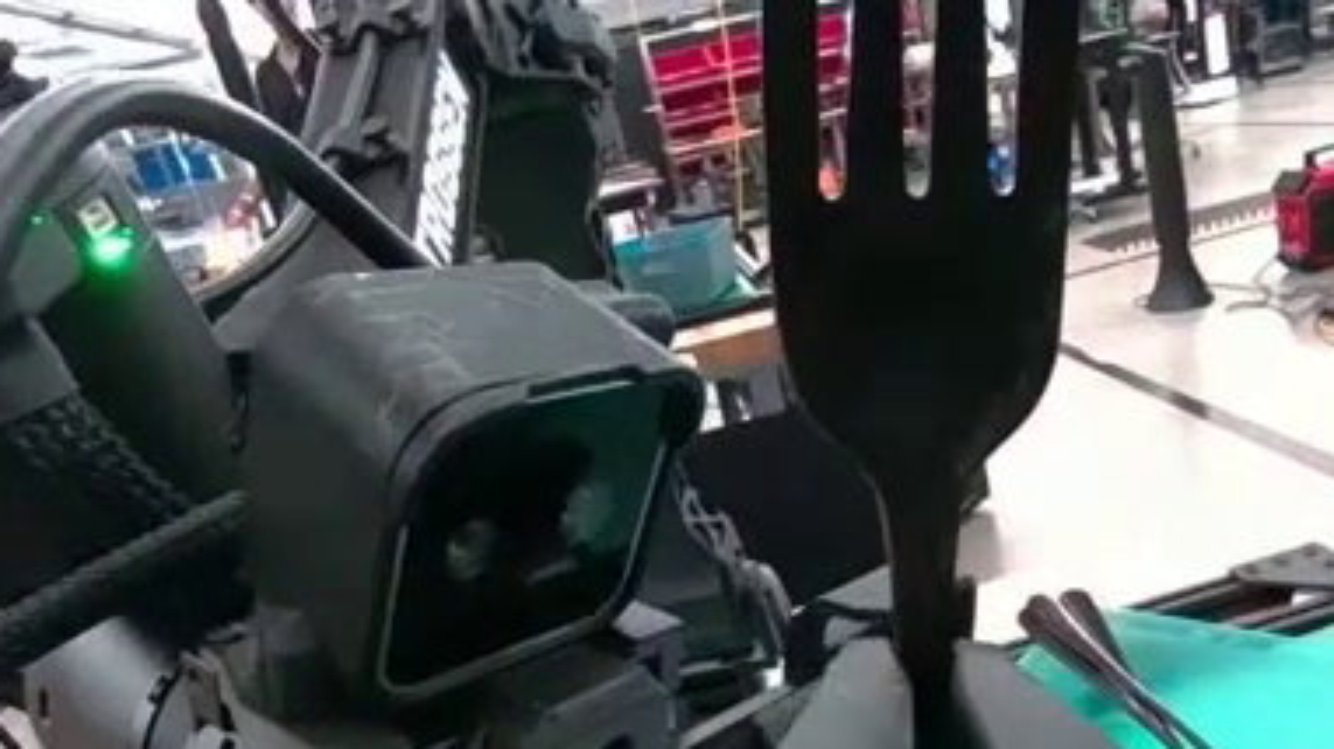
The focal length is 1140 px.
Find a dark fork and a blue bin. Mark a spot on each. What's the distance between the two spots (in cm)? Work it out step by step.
Dark fork: at (915, 278), depth: about 9.5 cm
Blue bin: at (1314, 708), depth: about 54.4 cm
Gap across the image: about 26.0 cm
Depth gap = 54.4 - 9.5 = 44.9 cm
Straight-line distance = sqrt(gap across the image^2 + depth gap^2) = sqrt(26.0^2 + 44.9^2) = 51.9 cm
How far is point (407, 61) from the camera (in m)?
0.343
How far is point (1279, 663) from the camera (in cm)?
55.2
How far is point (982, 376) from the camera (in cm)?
9.7
